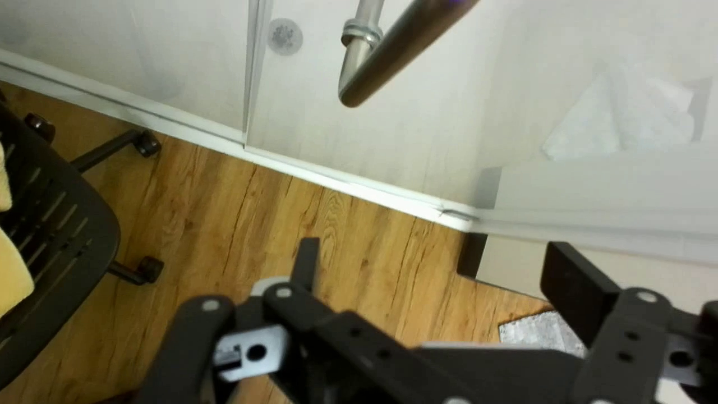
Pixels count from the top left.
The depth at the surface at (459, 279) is 136.0 cm.
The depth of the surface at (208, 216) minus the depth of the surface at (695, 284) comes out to 47.5 cm.
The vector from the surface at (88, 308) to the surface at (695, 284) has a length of 131.2 cm.
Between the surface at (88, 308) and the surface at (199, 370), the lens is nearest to the surface at (199, 370).
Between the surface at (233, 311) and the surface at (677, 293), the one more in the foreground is the surface at (233, 311).
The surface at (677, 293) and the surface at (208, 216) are 106.3 cm apart.
